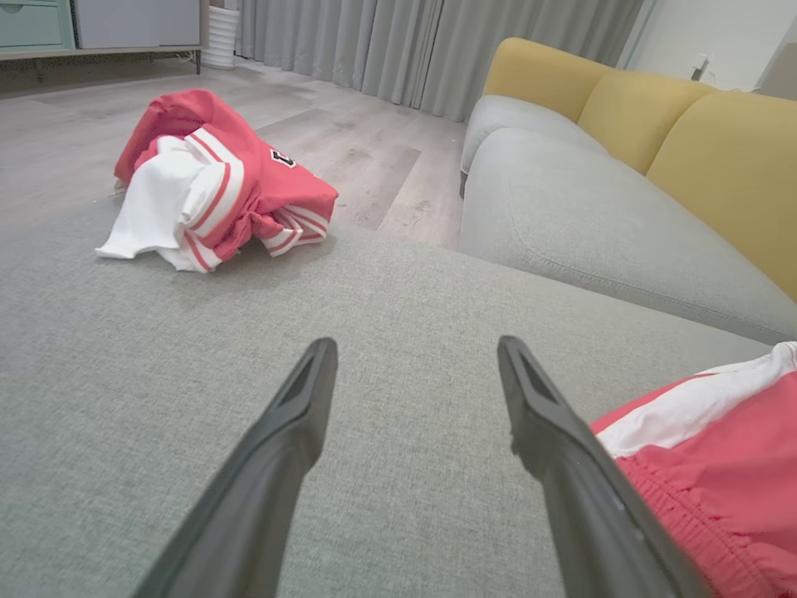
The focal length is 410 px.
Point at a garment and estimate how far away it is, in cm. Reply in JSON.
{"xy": [221, 192], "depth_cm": 26.2}
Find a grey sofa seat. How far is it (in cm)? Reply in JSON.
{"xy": [571, 221], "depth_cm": 67.8}
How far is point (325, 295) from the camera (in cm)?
29.4
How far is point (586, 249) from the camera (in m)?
0.614
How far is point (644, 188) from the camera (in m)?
1.059
